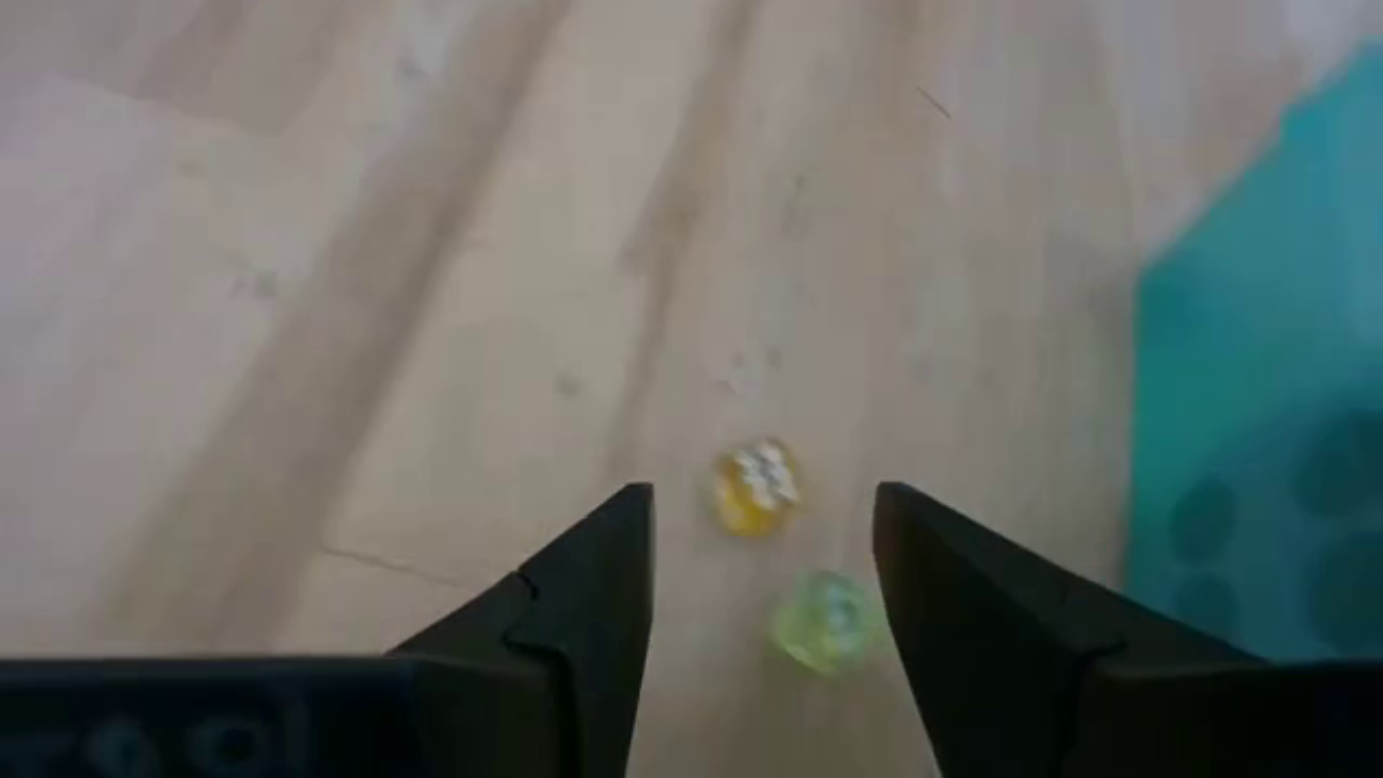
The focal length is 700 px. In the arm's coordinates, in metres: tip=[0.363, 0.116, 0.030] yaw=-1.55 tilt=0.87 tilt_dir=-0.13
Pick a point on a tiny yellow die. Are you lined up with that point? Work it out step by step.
Tiny yellow die: pixel (757, 487)
Where the gripper would land if lowered vertically: (721, 558)
Gap right in the picture ≈ 0.007 m
Gap up in the picture ≈ 0.015 m
Picture right, in the arm's axes = (cos(yaw), sin(yaw)) = (cos(-1.55), sin(-1.55)) = (0.021, -1.000)
Picture up, in the arm's axes = (-sin(yaw), cos(yaw)) = (1.000, 0.021)
Move = gap right · picture right + gap up · picture up = 0.007 · (0.021, -1.000) + 0.015 · (1.000, 0.021) = (0.015, -0.007) m
New position = tip + move = (0.363, 0.116) + (0.015, -0.007) = (0.378, 0.109) m
Distance to move = √(0.015² + (-0.007)²) = 0.017 m
Lined up (within 0.02 m)? 0.017 < 0.02, so yes
